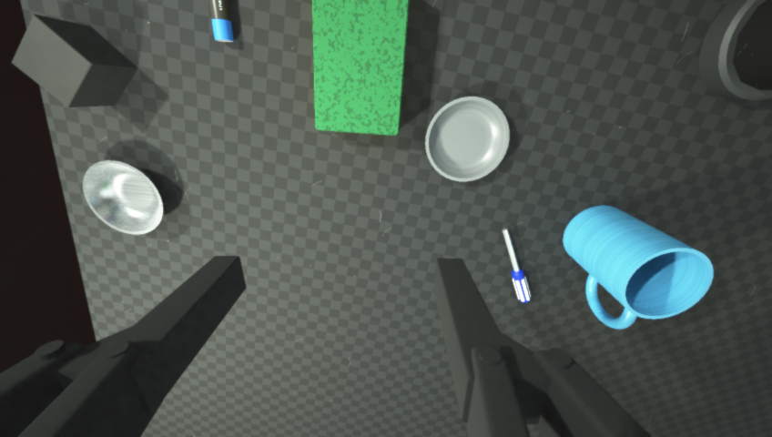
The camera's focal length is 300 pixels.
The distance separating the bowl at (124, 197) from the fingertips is 13.2 inches.
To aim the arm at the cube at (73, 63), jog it 8.9 inches to the left and 3.3 inches up.
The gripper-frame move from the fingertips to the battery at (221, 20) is 4.7 inches to the left, 4.6 inches up and 7.6 inches forward.
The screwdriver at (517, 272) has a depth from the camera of 13.1 inches.
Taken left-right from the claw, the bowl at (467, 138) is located 3.6 inches to the right.
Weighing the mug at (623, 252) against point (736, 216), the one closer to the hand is the mug at (623, 252).
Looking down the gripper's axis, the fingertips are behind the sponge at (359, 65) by 6.8 inches.
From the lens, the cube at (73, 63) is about 9.2 inches away.
